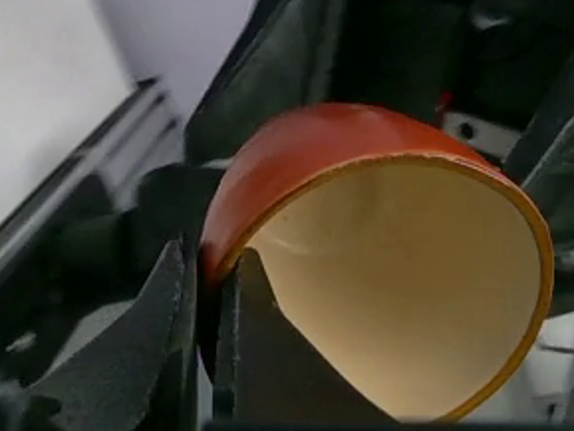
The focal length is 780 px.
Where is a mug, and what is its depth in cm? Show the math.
Pixel: (404, 255)
Edge pixels: (245, 147), (528, 353)
Span in the image = √((528 - 245)² + (353 - 147)²) = 350 px
True span ≈ 6.7 cm
Distance = focal length · true span / span in the image = 780 · 6.7 / 350 = 14.9 cm
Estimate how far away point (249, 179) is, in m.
0.138
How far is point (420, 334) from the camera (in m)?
0.162
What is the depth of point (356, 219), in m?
0.168
